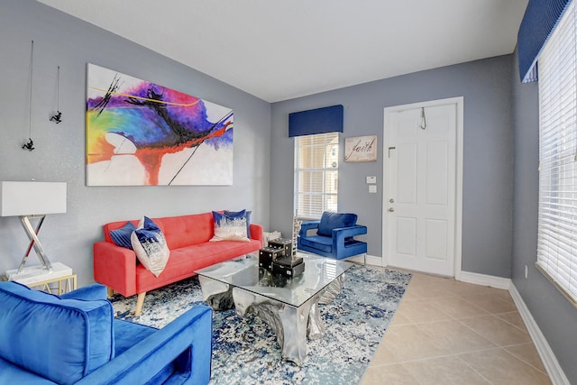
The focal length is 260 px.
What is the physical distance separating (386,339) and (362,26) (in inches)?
112

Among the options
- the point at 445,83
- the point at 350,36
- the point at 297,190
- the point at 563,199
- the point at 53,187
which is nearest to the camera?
the point at 563,199

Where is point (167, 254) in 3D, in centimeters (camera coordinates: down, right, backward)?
(59, -116, -251)

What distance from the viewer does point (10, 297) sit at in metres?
0.96

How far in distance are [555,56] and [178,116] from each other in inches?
143

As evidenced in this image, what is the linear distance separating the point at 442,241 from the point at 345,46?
274cm

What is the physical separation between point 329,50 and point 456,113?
1822mm

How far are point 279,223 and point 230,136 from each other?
70.9 inches

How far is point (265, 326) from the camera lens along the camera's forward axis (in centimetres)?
217

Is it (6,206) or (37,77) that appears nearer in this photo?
(6,206)

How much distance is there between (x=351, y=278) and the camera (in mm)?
3322

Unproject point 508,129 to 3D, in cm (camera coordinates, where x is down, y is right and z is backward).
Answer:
(-73, 256, -305)

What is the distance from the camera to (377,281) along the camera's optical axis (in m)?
3.22

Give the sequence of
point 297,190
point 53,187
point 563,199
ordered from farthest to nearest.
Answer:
point 297,190, point 53,187, point 563,199

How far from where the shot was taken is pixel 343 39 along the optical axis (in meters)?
2.83

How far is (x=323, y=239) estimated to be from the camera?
12.2 feet

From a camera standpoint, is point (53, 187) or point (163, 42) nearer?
point (53, 187)

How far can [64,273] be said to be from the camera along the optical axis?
2143mm

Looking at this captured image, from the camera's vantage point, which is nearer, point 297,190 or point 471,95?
point 471,95

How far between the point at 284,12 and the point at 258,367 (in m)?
2.87

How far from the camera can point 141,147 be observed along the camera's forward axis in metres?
3.00

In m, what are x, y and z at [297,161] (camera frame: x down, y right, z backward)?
(-0.56, 0.16, -4.76)

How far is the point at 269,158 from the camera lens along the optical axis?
498 centimetres
